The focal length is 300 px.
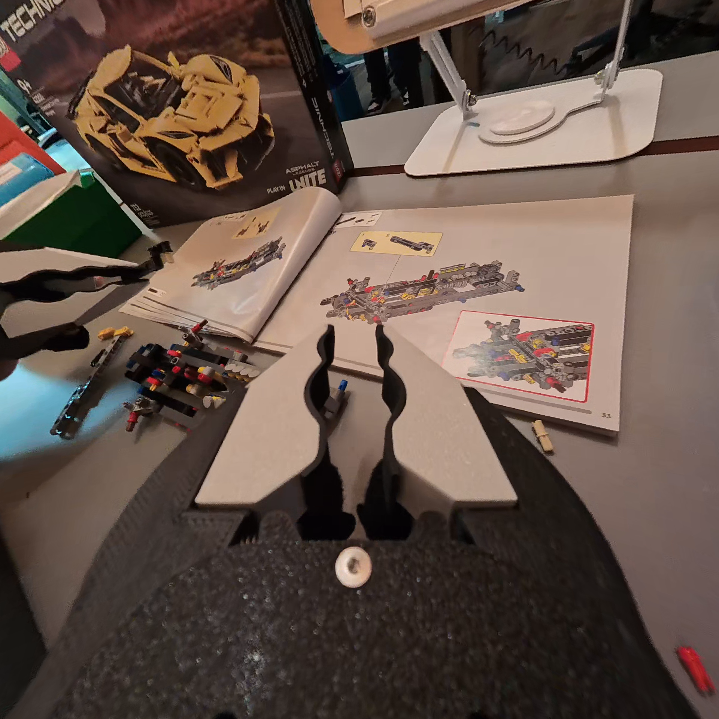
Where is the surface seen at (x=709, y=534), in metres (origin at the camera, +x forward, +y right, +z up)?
(0.122, 0.141, -0.071)

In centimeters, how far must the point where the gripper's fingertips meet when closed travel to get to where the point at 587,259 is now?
17.8

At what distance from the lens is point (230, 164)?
39.0 cm

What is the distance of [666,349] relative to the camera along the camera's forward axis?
164 mm

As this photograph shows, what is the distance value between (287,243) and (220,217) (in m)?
0.236

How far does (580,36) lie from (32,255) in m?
3.046

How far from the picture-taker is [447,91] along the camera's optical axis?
1310 millimetres

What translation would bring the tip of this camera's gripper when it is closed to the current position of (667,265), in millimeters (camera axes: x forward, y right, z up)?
(38, 195, 44)

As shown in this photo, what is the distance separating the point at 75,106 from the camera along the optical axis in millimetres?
381

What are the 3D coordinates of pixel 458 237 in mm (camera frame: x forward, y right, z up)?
(264, 87, 107)

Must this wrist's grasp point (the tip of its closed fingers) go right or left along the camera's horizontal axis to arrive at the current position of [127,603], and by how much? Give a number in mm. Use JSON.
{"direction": "left", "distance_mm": 37}

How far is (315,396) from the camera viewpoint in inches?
3.91

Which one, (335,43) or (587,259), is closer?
(587,259)

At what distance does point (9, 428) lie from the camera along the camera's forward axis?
13.04 inches

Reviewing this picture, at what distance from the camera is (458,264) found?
247 mm

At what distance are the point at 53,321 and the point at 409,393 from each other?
0.982ft

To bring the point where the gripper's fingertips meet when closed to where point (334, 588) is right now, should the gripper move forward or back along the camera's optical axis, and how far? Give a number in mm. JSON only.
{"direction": "back", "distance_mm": 105}

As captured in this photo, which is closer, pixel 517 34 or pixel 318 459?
pixel 318 459

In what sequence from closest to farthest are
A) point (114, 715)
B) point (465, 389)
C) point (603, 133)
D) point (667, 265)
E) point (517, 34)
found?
point (114, 715)
point (465, 389)
point (667, 265)
point (603, 133)
point (517, 34)

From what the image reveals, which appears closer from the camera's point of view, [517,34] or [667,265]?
[667,265]

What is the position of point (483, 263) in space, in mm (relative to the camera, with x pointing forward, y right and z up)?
(239, 98, 76)

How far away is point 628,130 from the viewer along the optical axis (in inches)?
10.54

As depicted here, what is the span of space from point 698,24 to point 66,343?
8.039ft

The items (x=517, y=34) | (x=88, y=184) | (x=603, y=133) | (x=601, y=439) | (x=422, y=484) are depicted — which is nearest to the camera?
(x=422, y=484)

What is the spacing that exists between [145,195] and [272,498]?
59.1cm

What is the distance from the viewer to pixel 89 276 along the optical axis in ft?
0.845

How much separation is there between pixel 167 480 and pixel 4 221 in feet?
1.922
